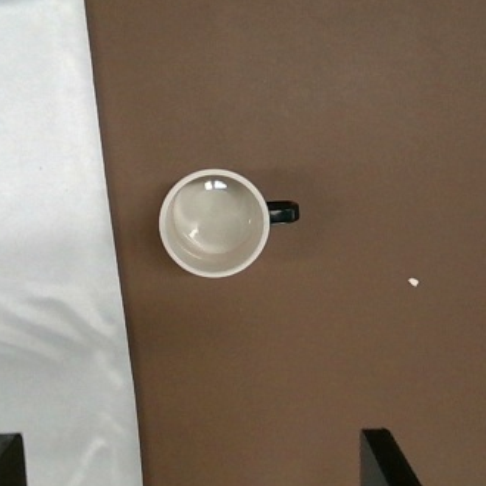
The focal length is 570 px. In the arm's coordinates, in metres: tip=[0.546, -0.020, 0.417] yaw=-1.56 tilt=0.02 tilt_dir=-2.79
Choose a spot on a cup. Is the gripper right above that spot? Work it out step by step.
Cup: pixel (217, 218)
Where the gripper would land: (214, 237)
Gap right in the picture ~ 0.002 m
Gap up in the picture ~ 0.019 m
Picture right, in the arm's axes = (cos(yaw), sin(yaw)) = (cos(-1.56), sin(-1.56)) = (0.011, -1.000)
Picture up, in the arm's axes = (-sin(yaw), cos(yaw)) = (1.000, 0.011)
Move = gap right * picture right + gap up * picture up = 0.002 * (0.011, -1.000) + 0.019 * (1.000, 0.011) = (0.019, -0.002) m
Target = tip + move = (0.546, -0.020) + (0.019, -0.002) = (0.565, -0.022) m
Distance to move = sqrt(0.019**2 + (-0.002)**2) = 0.019 m
Lined up (within 0.02 m)? 0.019 < 0.02, so yes
